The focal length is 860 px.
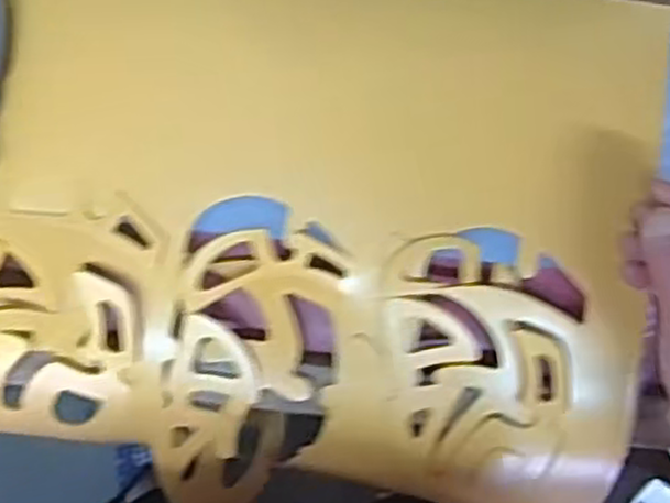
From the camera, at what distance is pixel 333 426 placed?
55.9 cm

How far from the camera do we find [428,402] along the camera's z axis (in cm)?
55.0

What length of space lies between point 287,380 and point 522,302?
156mm

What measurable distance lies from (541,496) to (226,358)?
0.762 ft

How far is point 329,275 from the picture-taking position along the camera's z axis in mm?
555

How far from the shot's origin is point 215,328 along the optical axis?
1.802 feet

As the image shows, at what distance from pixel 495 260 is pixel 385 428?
0.421ft

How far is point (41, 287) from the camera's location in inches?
21.32

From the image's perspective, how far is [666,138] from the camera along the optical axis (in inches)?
21.67

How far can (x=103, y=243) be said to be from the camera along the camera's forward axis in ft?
1.800

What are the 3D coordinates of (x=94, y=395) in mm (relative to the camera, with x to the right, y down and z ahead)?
(-146, 87, 556)

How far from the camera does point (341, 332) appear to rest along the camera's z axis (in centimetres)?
55.2

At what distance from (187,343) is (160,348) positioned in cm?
1.7

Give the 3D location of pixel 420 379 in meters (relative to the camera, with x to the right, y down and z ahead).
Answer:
(0.055, 0.080, 0.548)

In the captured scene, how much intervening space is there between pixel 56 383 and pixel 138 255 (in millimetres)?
94

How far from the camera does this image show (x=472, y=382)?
55.0cm

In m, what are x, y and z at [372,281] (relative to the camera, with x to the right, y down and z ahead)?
(0.025, 0.018, 0.552)
